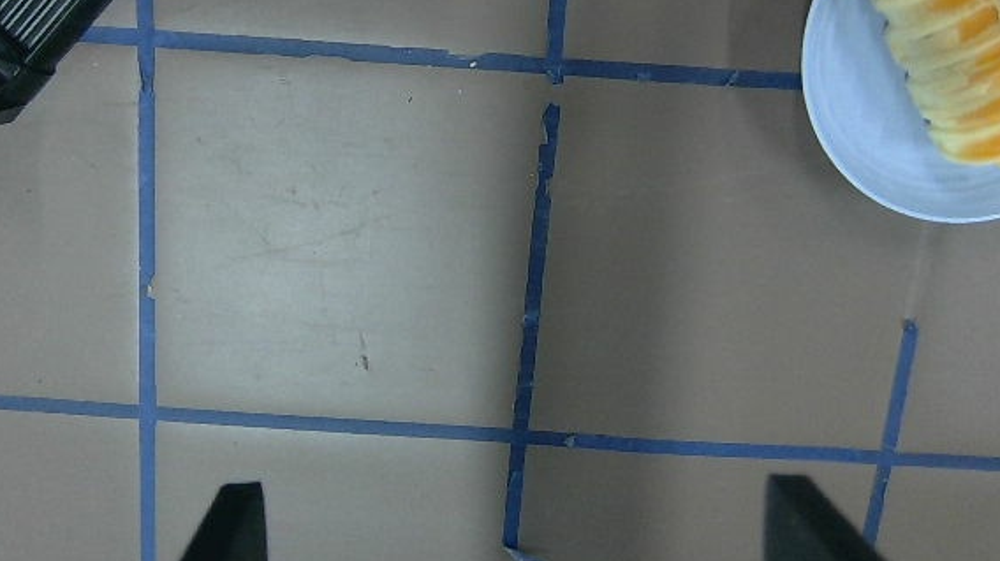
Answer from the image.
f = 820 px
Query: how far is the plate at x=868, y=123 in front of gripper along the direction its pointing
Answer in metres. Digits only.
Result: 0.333
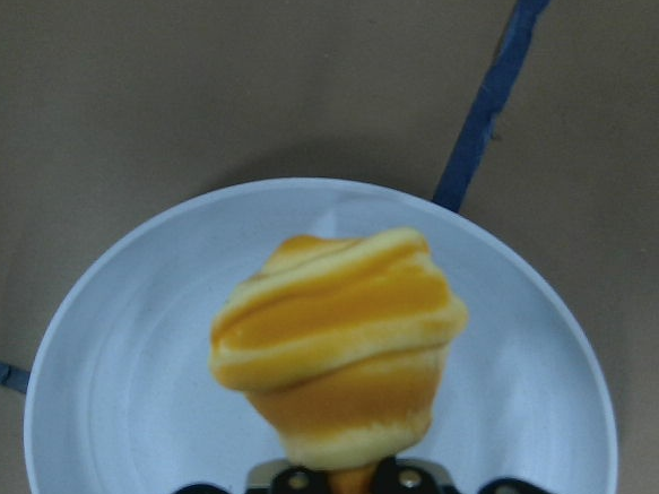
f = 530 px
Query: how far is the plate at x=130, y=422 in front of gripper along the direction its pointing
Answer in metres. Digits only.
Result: 0.040
